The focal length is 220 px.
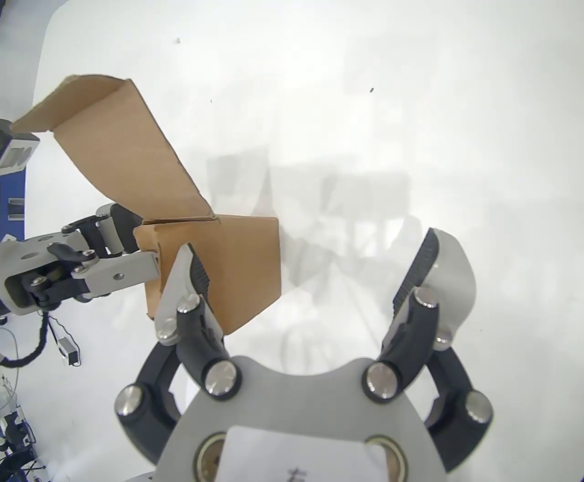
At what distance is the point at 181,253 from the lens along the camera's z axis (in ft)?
0.35

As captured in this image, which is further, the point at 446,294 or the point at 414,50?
the point at 414,50

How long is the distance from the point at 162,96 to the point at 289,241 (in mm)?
254

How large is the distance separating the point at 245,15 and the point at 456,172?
0.26m

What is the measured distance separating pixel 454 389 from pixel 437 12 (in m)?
0.24

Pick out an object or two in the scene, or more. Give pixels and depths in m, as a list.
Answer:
- carton [242,264]: 0.168 m

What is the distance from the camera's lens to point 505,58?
0.14m

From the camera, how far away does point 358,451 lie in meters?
0.04

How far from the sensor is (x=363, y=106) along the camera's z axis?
182 mm

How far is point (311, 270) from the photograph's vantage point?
20.3 centimetres

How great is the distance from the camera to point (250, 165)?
223 millimetres

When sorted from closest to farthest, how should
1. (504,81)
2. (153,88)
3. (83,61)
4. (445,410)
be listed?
(445,410), (504,81), (153,88), (83,61)

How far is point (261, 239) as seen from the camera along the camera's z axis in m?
0.19

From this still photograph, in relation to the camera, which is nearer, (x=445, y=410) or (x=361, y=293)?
(x=445, y=410)

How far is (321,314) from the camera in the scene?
0.20m

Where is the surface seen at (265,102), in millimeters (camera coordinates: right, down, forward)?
(-33, -125, 215)

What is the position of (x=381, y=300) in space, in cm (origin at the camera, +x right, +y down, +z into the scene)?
(7.0, 6.0, 18.2)

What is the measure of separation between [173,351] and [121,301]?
33.5 cm
